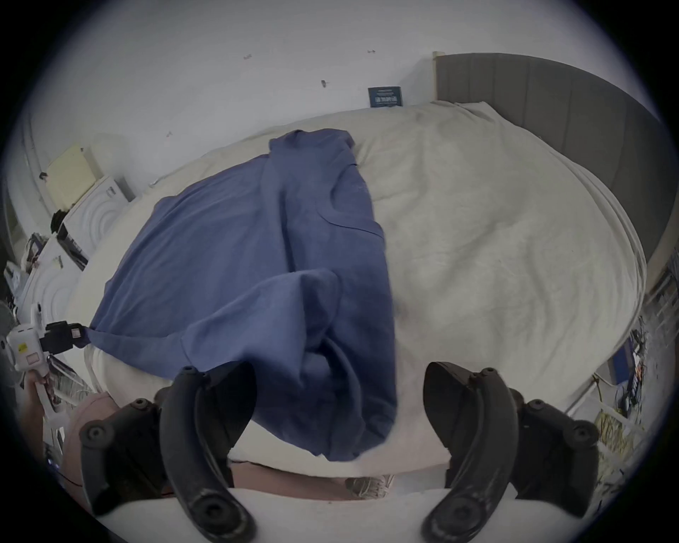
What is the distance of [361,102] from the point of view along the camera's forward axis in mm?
814

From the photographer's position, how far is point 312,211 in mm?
225

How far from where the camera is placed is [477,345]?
118mm

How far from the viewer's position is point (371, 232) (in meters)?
0.193

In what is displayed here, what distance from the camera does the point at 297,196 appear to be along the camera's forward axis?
0.817 feet

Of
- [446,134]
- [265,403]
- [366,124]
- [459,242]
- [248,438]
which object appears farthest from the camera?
[366,124]

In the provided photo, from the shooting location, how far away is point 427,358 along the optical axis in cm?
12.3

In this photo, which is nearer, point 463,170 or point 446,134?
point 463,170

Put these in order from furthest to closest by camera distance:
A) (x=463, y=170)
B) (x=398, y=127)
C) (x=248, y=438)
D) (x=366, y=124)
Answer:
(x=366, y=124), (x=398, y=127), (x=463, y=170), (x=248, y=438)

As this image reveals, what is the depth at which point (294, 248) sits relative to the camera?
204 mm

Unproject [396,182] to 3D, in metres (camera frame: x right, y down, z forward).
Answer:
(0.078, -0.121, 0.249)

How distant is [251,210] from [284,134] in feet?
1.629

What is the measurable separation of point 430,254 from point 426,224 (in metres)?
0.040

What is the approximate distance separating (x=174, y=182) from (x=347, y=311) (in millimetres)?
923

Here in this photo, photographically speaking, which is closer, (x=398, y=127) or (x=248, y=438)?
(x=248, y=438)

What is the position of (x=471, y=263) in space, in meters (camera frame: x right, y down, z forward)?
(0.119, -0.007, 0.155)

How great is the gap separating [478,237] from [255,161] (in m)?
0.451

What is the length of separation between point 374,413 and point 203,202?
0.432m

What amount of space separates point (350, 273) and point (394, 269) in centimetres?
3.8

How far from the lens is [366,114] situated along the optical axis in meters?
0.586

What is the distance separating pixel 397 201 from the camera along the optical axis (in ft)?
0.732

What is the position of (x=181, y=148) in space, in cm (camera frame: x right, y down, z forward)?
(-98.1, -76.7, 83.3)

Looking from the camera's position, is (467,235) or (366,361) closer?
(366,361)
